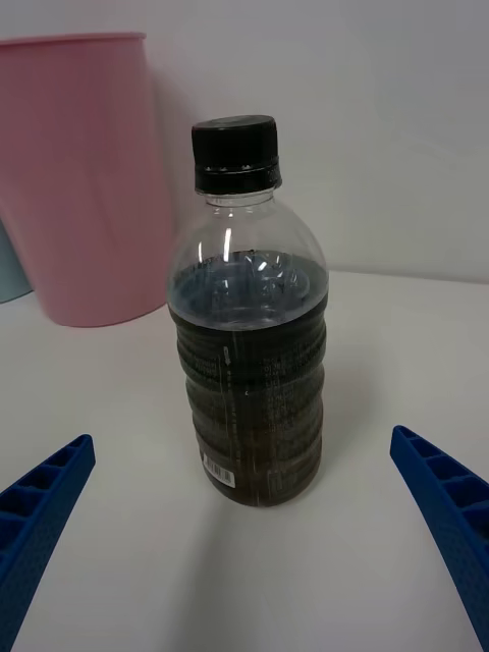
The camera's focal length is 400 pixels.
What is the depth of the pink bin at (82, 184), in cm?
30.4
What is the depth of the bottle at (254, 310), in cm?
15.9
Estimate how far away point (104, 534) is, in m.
0.207
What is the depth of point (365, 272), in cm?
42.4
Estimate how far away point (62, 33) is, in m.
0.379
